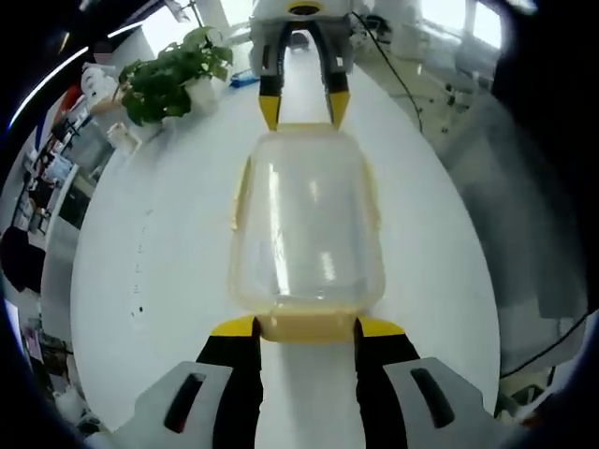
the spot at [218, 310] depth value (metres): 0.24
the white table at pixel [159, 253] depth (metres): 0.29
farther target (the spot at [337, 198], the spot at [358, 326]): spot at [337, 198]
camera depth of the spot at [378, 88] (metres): 0.42
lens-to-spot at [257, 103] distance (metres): 0.45
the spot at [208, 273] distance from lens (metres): 0.26
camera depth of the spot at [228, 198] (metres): 0.32
